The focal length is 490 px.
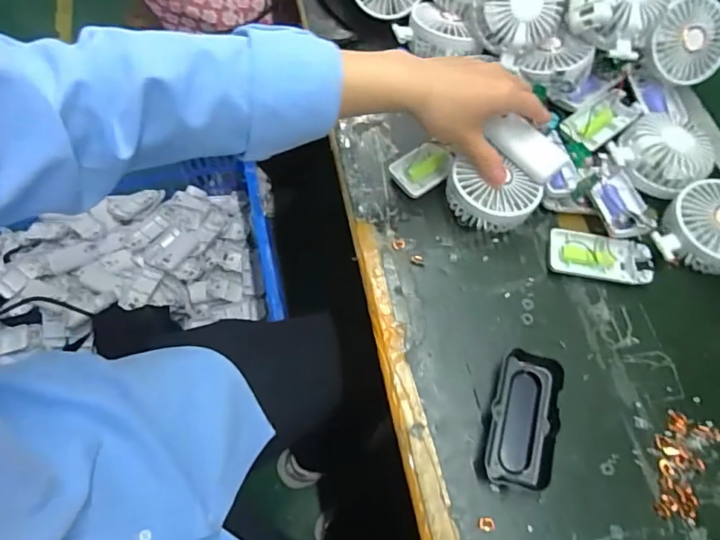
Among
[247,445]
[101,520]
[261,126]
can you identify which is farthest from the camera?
[247,445]

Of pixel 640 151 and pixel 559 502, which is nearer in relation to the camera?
pixel 559 502

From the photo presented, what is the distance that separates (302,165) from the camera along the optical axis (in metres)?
1.236

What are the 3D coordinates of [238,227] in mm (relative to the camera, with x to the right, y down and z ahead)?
(-252, -88, 1016)

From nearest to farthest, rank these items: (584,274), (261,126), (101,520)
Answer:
1. (261,126)
2. (101,520)
3. (584,274)

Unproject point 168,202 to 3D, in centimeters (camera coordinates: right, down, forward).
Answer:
(-39.5, -13.9, 100.6)

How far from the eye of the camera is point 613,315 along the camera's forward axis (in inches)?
17.57

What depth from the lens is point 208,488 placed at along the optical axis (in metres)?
0.463

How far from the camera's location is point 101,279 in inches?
35.96

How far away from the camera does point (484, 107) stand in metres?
0.409

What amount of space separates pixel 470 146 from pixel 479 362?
7.36 inches

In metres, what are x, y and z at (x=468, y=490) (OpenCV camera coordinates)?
(0.086, 0.175, 0.387)

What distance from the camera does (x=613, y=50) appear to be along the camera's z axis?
48.6 cm

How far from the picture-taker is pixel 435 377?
42.3 centimetres

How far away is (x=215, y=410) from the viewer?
0.505 metres

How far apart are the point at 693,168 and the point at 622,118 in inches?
3.89

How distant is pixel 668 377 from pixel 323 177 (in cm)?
93.9

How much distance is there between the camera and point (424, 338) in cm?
43.7

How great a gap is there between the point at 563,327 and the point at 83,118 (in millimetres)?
407

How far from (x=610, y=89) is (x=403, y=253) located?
11.84 inches

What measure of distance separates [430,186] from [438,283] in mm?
101

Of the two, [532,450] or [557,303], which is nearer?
[532,450]

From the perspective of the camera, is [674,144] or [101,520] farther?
[674,144]
